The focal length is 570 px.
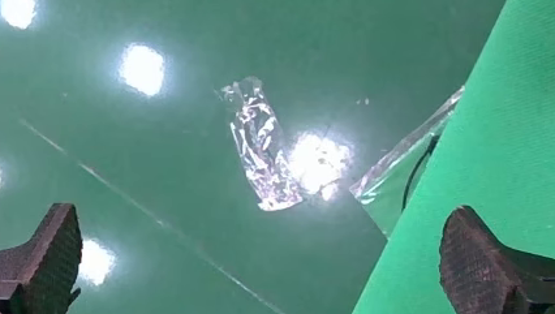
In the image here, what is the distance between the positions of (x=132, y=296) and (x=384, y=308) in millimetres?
205

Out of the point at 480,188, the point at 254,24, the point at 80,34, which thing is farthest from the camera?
the point at 80,34

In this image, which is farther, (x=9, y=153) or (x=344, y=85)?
(x=9, y=153)

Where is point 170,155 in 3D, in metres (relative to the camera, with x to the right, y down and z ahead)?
(-0.071, -0.001, 0.369)

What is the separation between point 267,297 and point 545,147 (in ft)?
0.545

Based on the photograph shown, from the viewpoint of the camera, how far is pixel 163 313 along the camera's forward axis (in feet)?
1.249

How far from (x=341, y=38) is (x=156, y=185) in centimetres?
16.3

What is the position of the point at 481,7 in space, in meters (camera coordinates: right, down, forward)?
(0.084, -0.062, 0.248)

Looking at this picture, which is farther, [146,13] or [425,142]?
[146,13]

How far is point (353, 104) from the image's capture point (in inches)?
11.23

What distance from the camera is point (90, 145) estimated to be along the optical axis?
42.3 cm

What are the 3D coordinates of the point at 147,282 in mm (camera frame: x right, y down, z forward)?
(-92, 88, 390)

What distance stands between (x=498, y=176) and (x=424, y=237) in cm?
4.2

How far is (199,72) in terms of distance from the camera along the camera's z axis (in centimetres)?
34.8

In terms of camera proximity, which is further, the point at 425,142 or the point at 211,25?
the point at 211,25

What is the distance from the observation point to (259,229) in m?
0.325

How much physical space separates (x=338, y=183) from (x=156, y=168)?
0.140 m

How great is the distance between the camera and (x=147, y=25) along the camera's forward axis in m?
0.375

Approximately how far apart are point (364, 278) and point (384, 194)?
4.4 centimetres

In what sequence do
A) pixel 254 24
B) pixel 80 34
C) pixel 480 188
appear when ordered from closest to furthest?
pixel 480 188
pixel 254 24
pixel 80 34

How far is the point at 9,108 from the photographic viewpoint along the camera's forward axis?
1.635 ft

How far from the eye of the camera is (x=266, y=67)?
318mm

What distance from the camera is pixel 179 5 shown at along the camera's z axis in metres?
0.356
